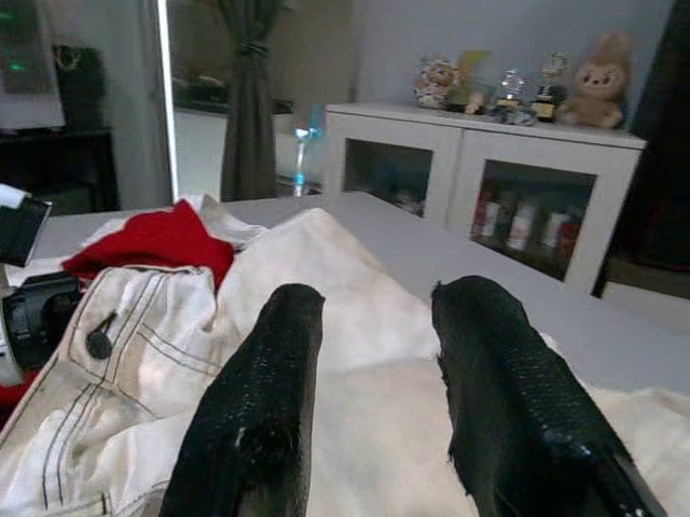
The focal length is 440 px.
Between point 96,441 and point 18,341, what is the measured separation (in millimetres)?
79

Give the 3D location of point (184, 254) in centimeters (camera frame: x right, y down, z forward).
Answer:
(-14.9, 0.3, 40.8)

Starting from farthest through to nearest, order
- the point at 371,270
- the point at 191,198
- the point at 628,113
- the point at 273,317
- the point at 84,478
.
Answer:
the point at 628,113
the point at 191,198
the point at 371,270
the point at 84,478
the point at 273,317

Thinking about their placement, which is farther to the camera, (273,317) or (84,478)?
(84,478)

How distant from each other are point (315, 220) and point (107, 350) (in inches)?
7.40

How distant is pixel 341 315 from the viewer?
0.318 meters

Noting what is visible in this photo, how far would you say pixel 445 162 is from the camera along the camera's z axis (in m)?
1.105

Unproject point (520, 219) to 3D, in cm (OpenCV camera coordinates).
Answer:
(45.4, -8.2, 111.7)

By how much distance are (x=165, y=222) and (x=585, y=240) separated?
3.172ft

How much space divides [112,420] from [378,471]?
0.514 feet

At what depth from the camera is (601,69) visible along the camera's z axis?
1.139m

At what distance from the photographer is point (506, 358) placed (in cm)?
6.7

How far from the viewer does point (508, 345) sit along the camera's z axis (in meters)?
0.070

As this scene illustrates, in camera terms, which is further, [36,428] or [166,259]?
[166,259]

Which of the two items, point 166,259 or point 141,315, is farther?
point 166,259

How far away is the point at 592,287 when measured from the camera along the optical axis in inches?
42.03

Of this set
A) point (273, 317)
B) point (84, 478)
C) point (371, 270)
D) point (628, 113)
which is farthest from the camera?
point (628, 113)

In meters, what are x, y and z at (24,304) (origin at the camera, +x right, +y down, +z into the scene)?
(-0.194, 0.033, 0.263)

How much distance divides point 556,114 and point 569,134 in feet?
0.990

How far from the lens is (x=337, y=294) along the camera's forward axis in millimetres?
332

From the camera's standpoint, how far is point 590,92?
1.161m

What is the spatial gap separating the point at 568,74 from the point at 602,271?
57.6 centimetres

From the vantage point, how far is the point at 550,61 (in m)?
1.209
